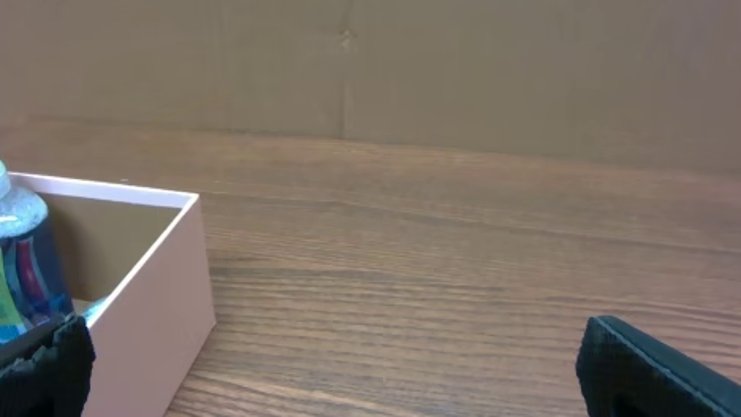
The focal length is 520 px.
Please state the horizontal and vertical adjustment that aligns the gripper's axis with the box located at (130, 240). Move the gripper 132 mm to the left and 119 mm down.
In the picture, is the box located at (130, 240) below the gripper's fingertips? No.
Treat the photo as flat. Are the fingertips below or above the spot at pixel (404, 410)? In the photo, the fingertips are above the spot at pixel (404, 410).
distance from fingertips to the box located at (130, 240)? It measures 278 mm.
